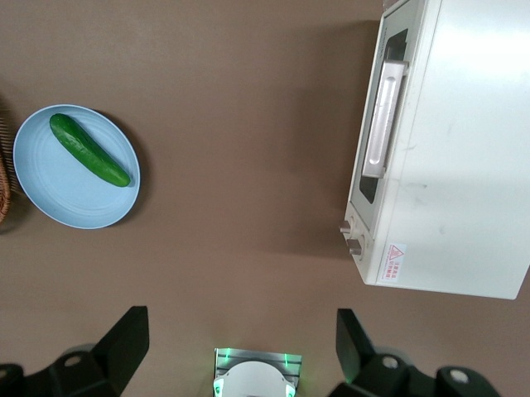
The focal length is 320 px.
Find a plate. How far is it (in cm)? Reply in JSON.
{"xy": [50, 198], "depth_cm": 58.8}
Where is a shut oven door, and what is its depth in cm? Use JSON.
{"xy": [373, 165], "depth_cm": 38.3}
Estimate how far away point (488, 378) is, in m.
0.723
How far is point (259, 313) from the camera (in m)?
0.679
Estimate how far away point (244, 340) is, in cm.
70.0
